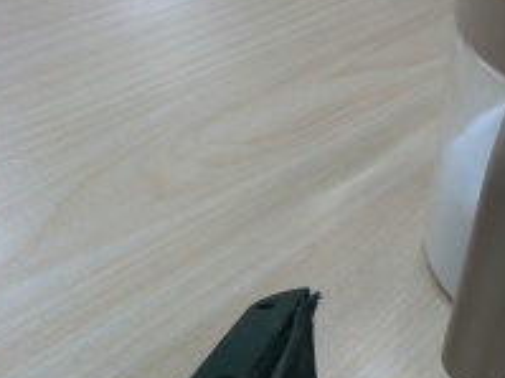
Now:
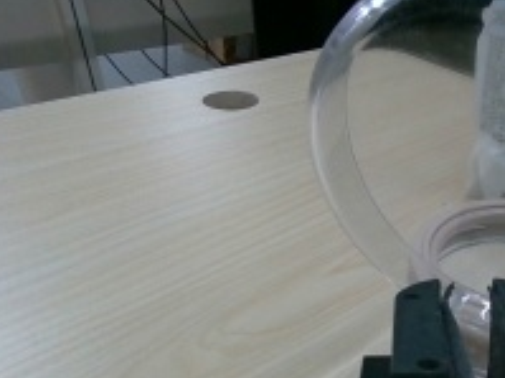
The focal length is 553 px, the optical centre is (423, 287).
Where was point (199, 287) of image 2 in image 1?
[166, 92]
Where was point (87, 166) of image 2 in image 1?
out of view
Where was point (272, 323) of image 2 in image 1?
[263, 131]
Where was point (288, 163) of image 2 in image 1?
out of view
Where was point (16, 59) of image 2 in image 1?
out of view
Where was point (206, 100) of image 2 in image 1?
out of view
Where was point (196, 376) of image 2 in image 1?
[170, 190]
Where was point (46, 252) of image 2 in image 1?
out of view
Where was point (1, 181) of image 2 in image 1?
out of view
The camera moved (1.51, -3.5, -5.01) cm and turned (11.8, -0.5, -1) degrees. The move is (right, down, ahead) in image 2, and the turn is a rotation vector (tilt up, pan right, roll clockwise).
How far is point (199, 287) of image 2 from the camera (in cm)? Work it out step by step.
Same point in image 1: (166, 92)
Lens distortion: small
Corrected for the turn = (166, 92) rotated by (-11.8, 0.5, 1) degrees = (187, 209)
Disparity in y = 209 - 287 = -78 px
Pixels from centre = 209 - 287 = -78 px
Depth = (focal length * move down - pixels from centre * move ahead) / disparity = (553 * (-3.5) - (-78) * (-5.01)) / (-78) = (-1935.5 - 390.78) / (-78) = -2326.28 / (-78) = 29.8 cm
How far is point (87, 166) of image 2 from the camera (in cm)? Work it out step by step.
Same point in image 1: out of view, so can't triangulate
Depth by eye ≈ 37.9 cm
